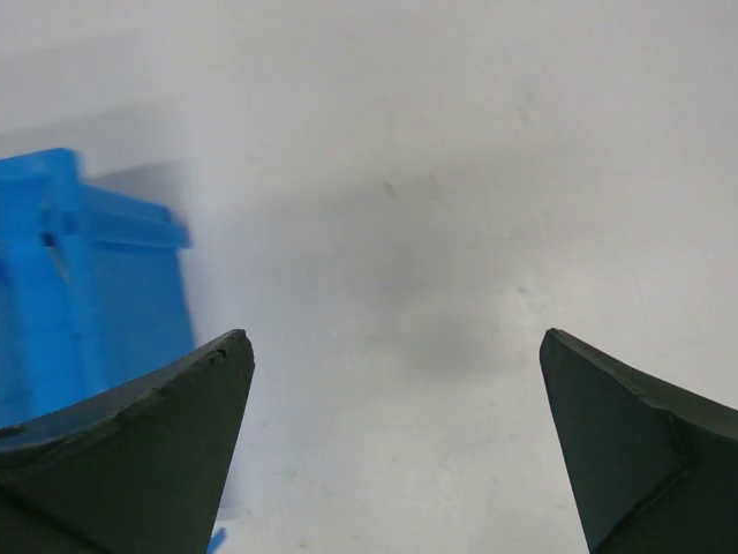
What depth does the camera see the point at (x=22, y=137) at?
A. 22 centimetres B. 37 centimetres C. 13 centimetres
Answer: B
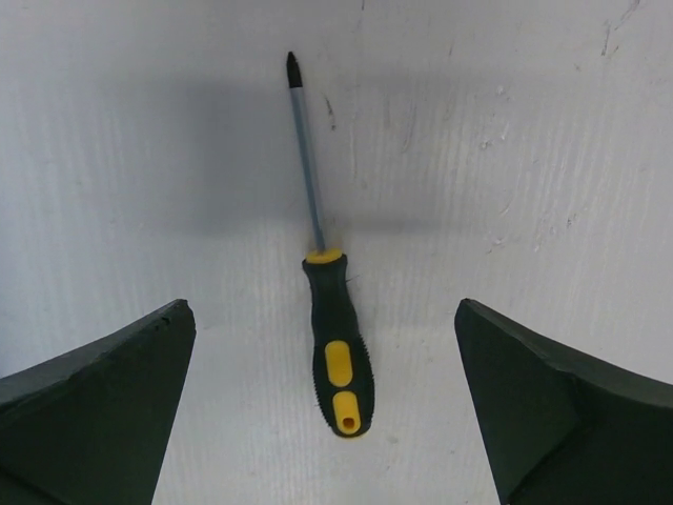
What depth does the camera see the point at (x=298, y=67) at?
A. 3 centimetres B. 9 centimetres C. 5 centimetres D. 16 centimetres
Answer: D
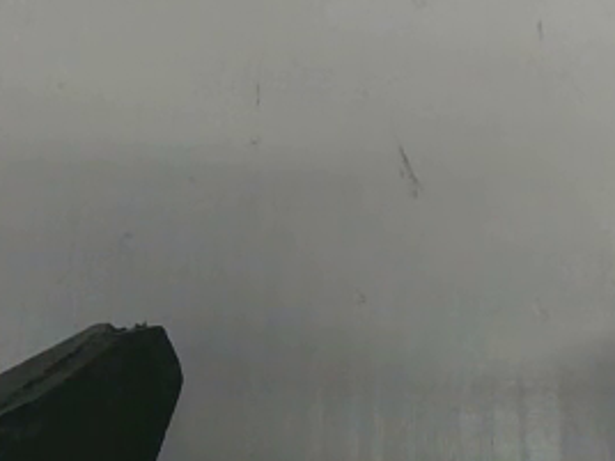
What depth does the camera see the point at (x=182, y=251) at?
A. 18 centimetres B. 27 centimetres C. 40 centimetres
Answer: A
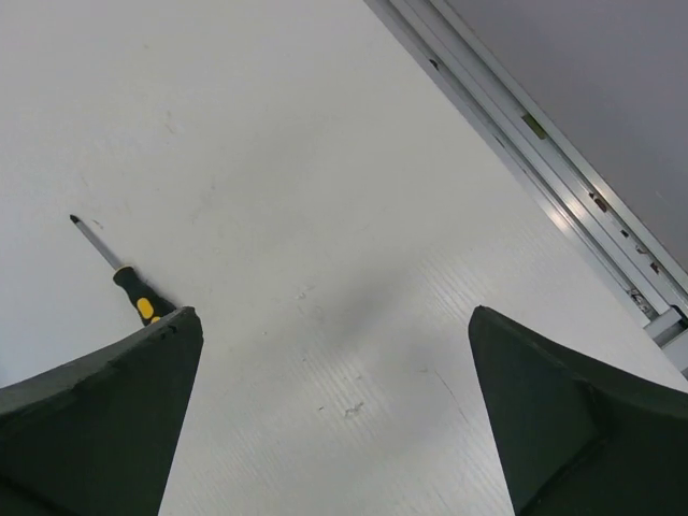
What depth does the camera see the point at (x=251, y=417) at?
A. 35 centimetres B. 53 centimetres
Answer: A
